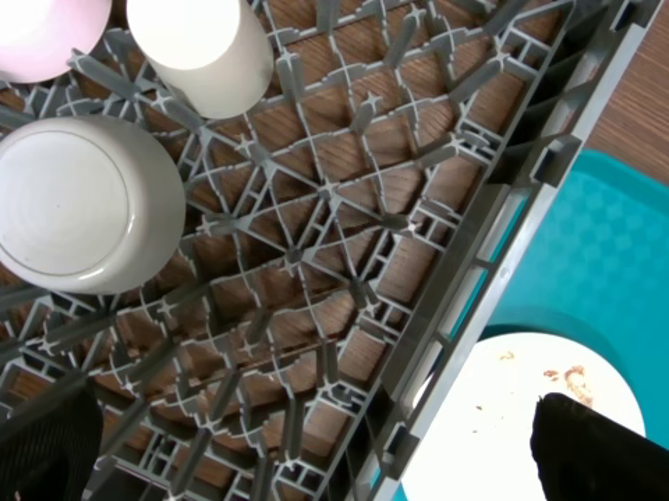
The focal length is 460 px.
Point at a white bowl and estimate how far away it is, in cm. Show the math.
Position in the image: (81, 189)
Endpoints: (80, 117), (80, 292)
Apparent size = 292 - 117 = 175 px
True size ≈ 10.0 cm
Depth = focal length × true size / apparent size = 460 × 10.0 / 175 = 26.3 cm
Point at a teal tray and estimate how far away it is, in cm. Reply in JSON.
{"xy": [616, 287], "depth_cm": 35.2}
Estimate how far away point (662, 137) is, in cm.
34.5
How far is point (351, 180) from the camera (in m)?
0.336
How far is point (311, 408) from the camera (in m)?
0.351
